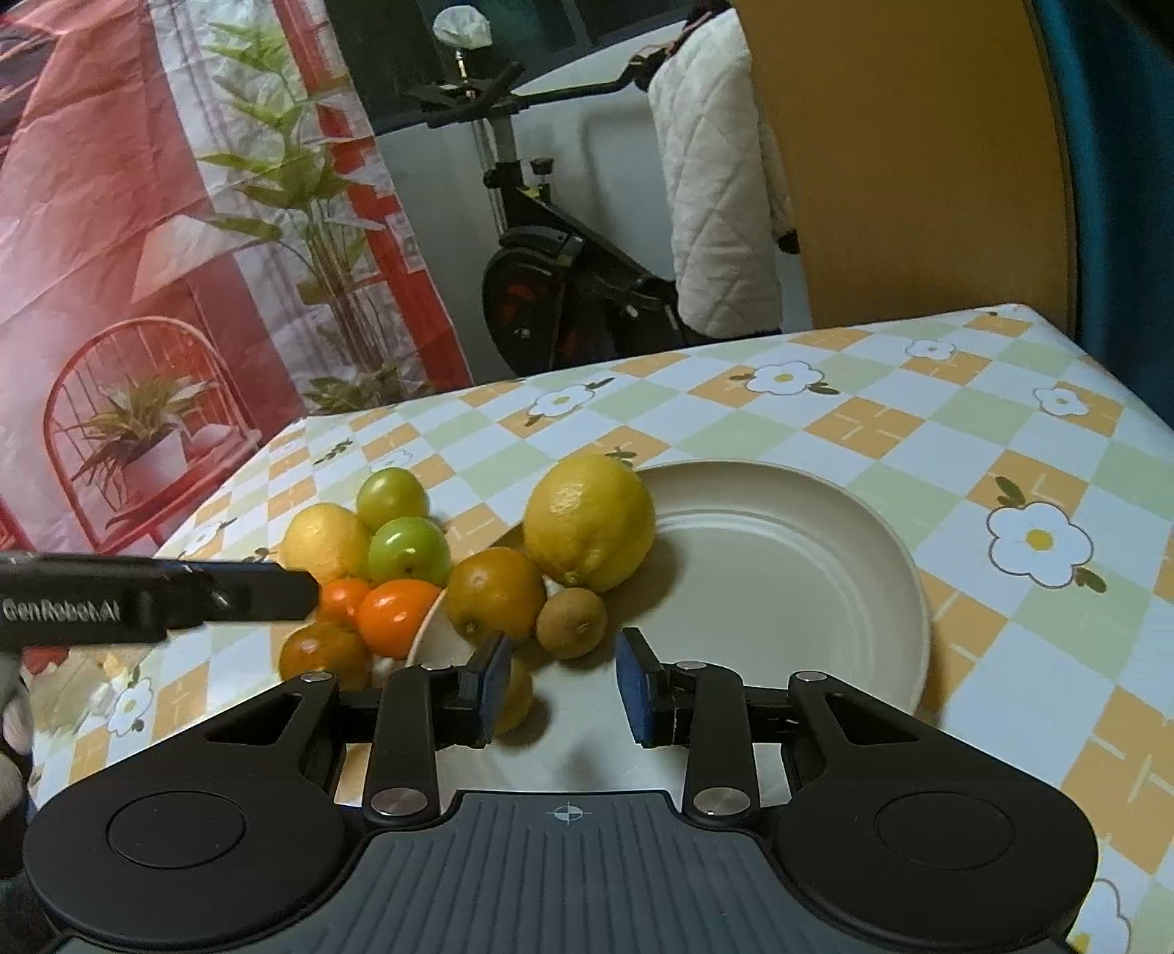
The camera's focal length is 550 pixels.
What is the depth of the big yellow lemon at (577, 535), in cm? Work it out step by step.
Actual size ≈ 5.5 cm
Opposite edges: (542, 571), (637, 476)
Apparent size = √((637 - 542)² + (571 - 476)²) = 134 px
Distance = focal length × actual size / apparent size = 550 × 5.5 / 134 = 22.6 cm
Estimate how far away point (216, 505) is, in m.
0.55
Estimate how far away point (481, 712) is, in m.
0.10
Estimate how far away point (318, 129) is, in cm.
84.0
